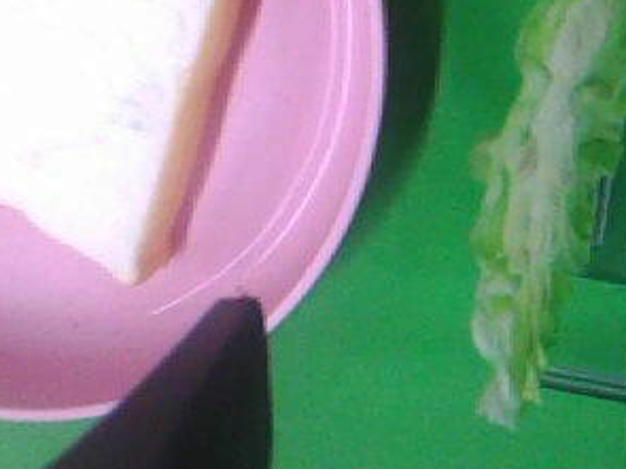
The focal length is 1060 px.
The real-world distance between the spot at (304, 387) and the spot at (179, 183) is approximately 0.072 metres.
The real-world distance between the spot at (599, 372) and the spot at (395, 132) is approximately 0.085 metres.
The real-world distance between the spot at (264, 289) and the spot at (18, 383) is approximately 0.075 metres.
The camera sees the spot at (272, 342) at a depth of 0.312 metres.
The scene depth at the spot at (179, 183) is 0.284 metres.
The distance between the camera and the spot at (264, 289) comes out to 0.286 metres.
